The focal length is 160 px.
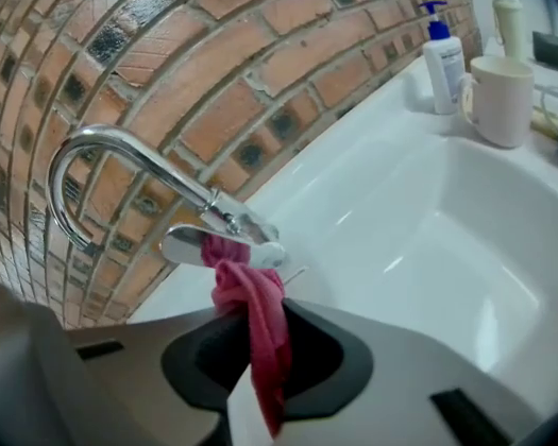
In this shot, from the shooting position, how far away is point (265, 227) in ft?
0.66

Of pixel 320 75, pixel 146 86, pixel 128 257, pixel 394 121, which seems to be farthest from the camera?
pixel 128 257

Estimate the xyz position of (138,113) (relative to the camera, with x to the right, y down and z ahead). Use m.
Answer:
(-0.168, -0.132, 0.128)

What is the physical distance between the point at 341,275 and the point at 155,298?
0.39m

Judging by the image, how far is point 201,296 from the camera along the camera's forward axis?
0.841 feet

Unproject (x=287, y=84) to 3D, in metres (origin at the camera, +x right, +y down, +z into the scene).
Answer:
(0.014, -0.186, 0.173)

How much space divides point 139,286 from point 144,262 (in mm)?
86

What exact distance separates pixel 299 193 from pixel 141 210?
0.808 ft

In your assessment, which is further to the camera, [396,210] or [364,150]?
[364,150]

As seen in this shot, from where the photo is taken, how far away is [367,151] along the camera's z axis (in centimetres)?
21.5

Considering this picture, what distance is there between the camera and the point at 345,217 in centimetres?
20.0

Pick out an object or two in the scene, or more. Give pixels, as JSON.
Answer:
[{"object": "white pump bottle", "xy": [444, 53]}, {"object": "chrome faucet", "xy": [103, 135]}, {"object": "cream mug", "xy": [503, 100]}, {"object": "pink cloth", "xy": [255, 301]}]

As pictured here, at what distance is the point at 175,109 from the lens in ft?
0.48

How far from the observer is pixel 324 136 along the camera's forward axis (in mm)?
228

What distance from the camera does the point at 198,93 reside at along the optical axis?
0.14 metres

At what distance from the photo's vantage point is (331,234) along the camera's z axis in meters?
0.20

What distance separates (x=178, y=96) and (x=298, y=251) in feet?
0.81

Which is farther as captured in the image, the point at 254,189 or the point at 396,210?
the point at 254,189
